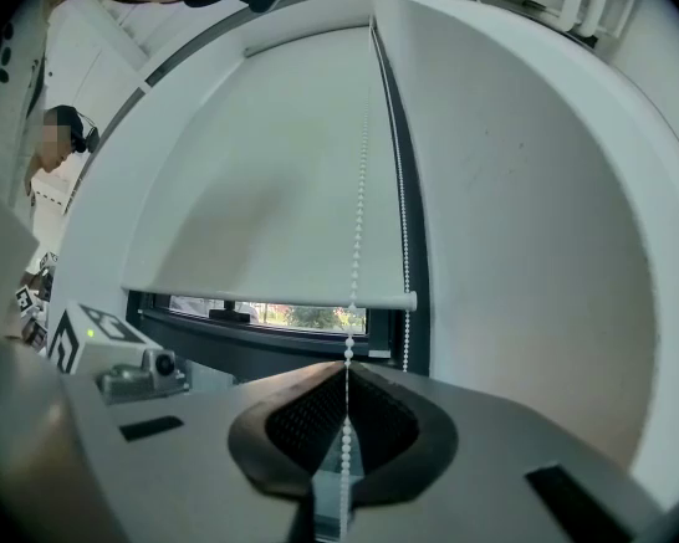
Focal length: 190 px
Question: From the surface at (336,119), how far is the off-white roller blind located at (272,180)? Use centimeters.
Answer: Just about 18.0 cm.

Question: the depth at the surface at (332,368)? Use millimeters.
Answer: Somewhere near 99 mm.

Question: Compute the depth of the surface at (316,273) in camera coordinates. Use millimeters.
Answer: Estimated at 242 mm.

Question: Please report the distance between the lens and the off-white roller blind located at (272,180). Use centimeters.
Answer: Somewhere near 29.7 cm.

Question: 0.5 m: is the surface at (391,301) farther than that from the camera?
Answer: No

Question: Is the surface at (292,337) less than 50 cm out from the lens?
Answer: Yes

